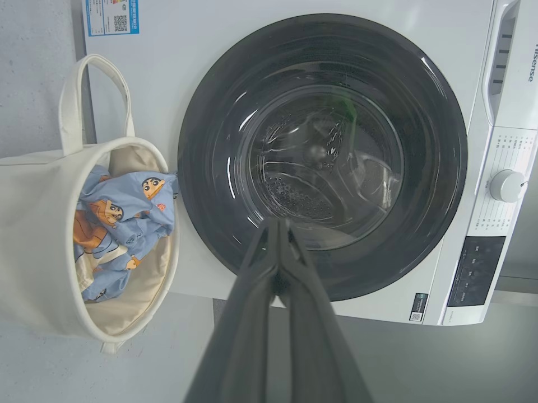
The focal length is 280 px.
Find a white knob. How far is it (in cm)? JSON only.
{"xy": [507, 188], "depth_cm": 53.1}
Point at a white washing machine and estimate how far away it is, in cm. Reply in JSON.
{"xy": [340, 115], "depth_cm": 53.0}
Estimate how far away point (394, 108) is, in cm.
50.3
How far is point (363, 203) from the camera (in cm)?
56.0
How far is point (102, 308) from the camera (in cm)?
47.0
